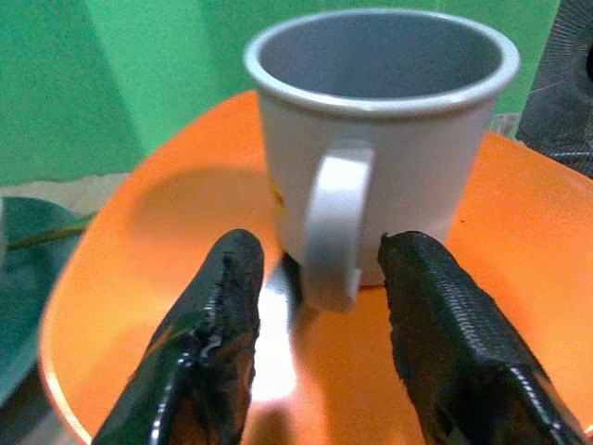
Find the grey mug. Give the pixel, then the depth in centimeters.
(379, 140), 10 cm
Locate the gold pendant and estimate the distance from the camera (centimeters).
I can't spot any gold pendant.
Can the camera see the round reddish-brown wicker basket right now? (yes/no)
no
